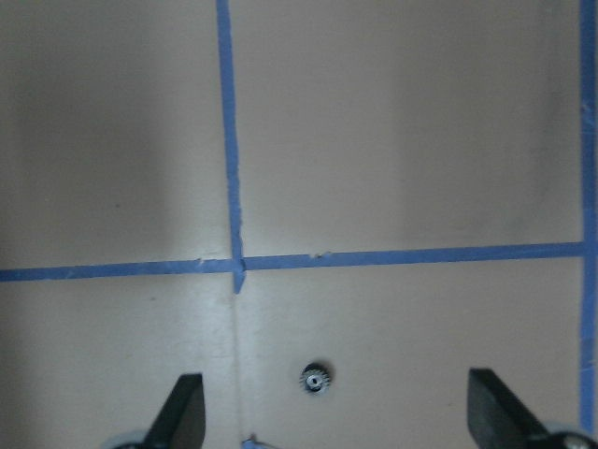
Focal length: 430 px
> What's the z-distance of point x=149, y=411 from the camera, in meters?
~0.348 meters
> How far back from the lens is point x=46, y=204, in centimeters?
~34.3 centimeters
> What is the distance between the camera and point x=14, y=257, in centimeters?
~35.1 centimeters
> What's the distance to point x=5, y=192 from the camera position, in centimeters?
~34.7 centimeters
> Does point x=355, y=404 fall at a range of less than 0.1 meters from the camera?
no
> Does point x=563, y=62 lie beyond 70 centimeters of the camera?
no
